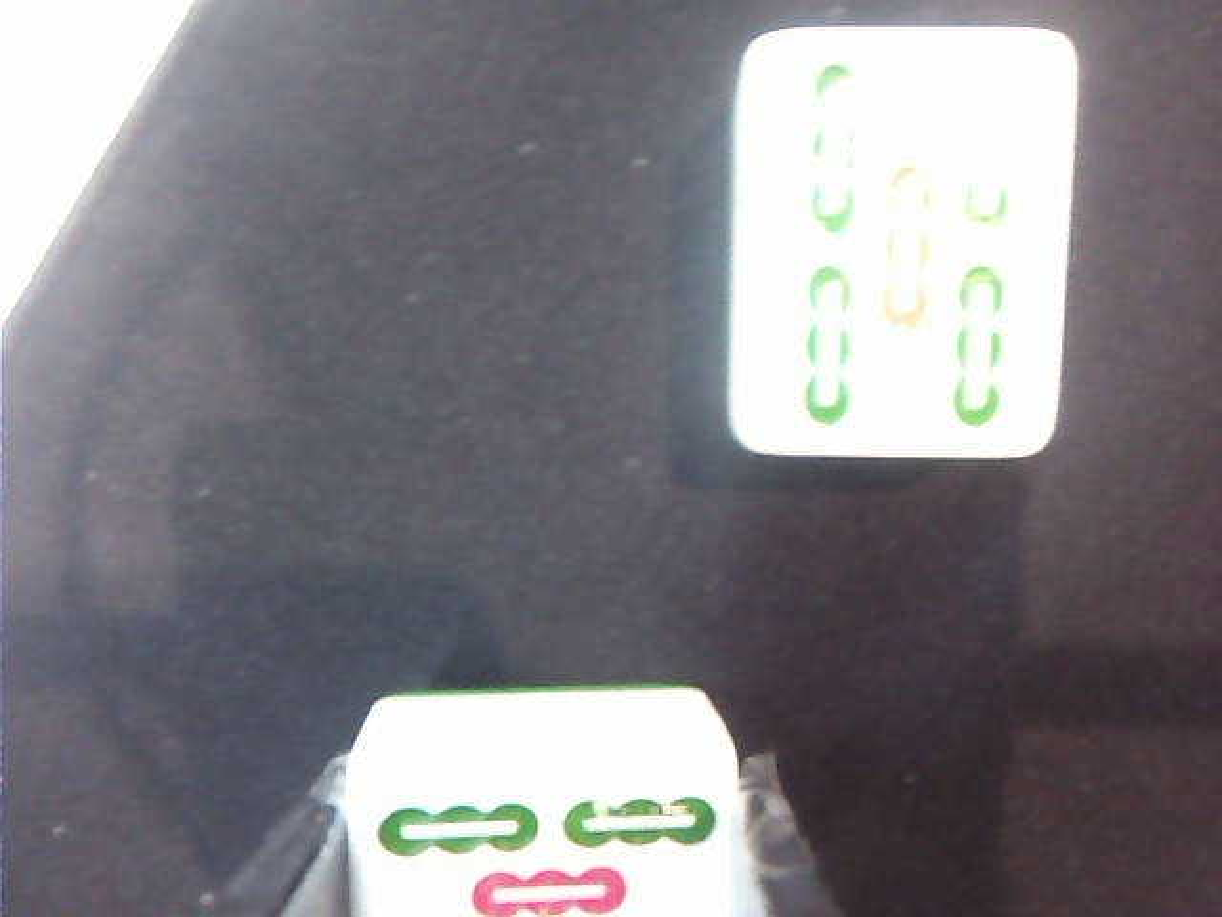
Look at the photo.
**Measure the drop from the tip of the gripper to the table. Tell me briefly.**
The tool tip's height over the table is 2.9 centimetres.

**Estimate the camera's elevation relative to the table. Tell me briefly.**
The camera is 11.9 centimetres above the table.

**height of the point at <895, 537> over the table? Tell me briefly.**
The point at <895, 537> is 0.0 centimetres above the table.

